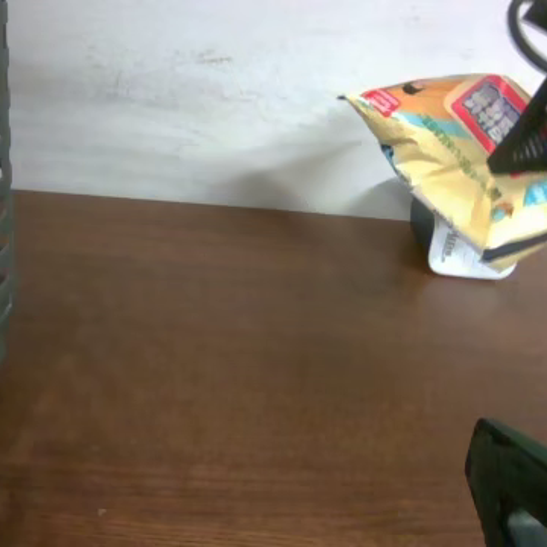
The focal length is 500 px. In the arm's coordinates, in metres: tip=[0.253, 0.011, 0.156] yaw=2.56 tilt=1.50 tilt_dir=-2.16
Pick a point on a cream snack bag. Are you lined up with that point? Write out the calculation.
Cream snack bag: at (442, 120)
Going straight down, the gripper lands: below the picture
Error right in the picture ≈ 0.175 m
Error up in the picture ≈ 0.349 m
Picture right, in the arm's axes = (cos(yaw), sin(yaw)) = (cos(2.56), sin(2.56)) = (-0.836, 0.549)
Picture up, in the arm's axes = (-sin(yaw), cos(yaw)) = (-0.549, -0.836)
Move = error right · picture right + error up · picture up = 0.175 · (-0.836, 0.549) + 0.349 · (-0.549, -0.836) = (-0.338, -0.196) m
New position = tip + move = (0.253, 0.011) + (-0.338, -0.196) = (-0.085, -0.185) m
Distance to move = √((-0.338)² + (-0.196)²) = 0.391 m
Lined up (within 0.02 m)? 0.391 ≥ 0.02, so no
